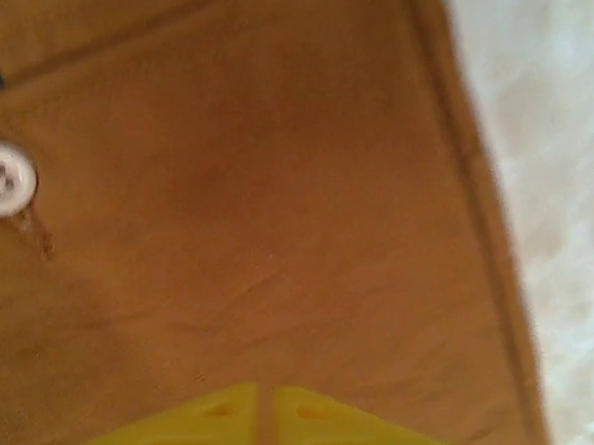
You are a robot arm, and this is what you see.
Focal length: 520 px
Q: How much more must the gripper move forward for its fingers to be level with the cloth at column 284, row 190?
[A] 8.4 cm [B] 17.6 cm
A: A
